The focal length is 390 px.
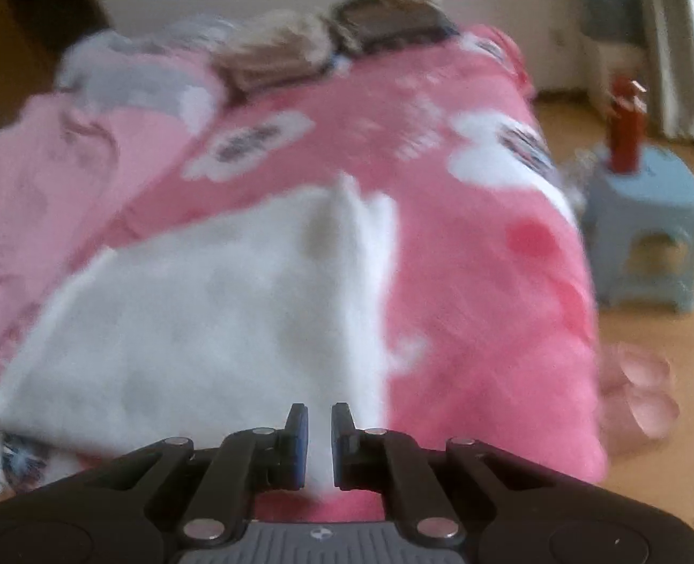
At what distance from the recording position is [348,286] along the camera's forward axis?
9.76 inches

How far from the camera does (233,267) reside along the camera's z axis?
1.069ft

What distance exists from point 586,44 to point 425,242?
1.70 metres

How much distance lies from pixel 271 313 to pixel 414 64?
69.0 cm

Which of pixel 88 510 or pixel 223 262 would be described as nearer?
pixel 88 510

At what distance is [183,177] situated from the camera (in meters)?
0.66

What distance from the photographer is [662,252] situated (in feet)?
2.41

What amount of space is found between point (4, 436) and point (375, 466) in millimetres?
478

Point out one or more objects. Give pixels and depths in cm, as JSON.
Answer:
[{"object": "red bottle", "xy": [624, 127], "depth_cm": 58.7}, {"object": "light blue stool", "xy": [647, 229], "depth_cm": 62.0}]

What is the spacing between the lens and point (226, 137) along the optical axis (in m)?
0.75

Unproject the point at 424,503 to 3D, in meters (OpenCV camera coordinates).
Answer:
(0.014, 0.038, 0.061)

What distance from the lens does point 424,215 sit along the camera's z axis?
0.33 meters

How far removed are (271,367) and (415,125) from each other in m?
0.38

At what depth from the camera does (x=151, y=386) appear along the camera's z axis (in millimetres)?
256

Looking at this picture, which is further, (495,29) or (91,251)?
(495,29)

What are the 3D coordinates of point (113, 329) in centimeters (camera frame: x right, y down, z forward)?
(-21.8, 4.1, 32.6)

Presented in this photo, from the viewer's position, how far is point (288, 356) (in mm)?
233

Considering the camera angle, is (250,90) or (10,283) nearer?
(10,283)
